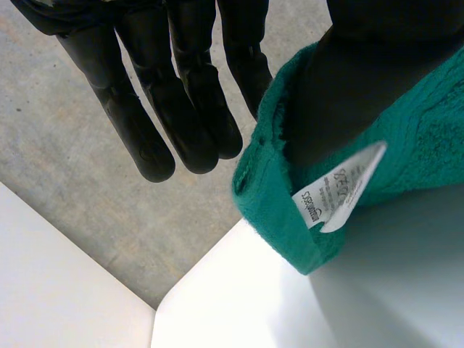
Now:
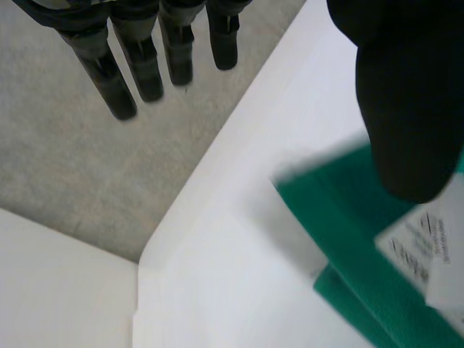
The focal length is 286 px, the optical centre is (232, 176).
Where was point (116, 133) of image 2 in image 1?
[169, 186]
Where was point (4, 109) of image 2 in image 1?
[89, 149]
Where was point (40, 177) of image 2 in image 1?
[97, 210]
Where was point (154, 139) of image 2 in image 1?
[199, 197]
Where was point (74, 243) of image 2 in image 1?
[106, 275]
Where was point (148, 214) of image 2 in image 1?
[176, 264]
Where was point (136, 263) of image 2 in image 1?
[154, 309]
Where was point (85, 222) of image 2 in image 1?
[121, 258]
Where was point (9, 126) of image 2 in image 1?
[87, 163]
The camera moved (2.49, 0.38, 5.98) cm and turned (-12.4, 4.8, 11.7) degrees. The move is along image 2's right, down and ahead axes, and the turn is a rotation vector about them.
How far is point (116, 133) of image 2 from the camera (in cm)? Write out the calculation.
In image 1: (169, 186)
Lens distortion: small
Corrected for the turn = (169, 186) rotated by (12.4, -4.8, -11.7) degrees = (140, 139)
Disparity in x = 140 - 116 = 24 px
Pixels from centre = 140 - 232 = -92 px
Depth = (focal length * move right - pixels from centre * move ahead) / disparity = (286 * 2.49 - (-92) * 5.98) / 24 = (712.14 - (-550.16)) / 24 = 1262.3 / 24 = 52.6 cm
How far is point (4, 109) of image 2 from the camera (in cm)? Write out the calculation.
In image 1: (89, 149)
Lens distortion: small
Corrected for the turn = (89, 149) rotated by (12.4, -4.8, -11.7) degrees = (43, 117)
Disparity in x = 43 - 4 = 39 px
Pixels from centre = 43 - 232 = -189 px
Depth = (focal length * move right - pixels from centre * move ahead) / disparity = (286 * 2.49 - (-189) * 5.98) / 39 = (712.14 - (-1130.22)) / 39 = 1842.36 / 39 = 47.2 cm
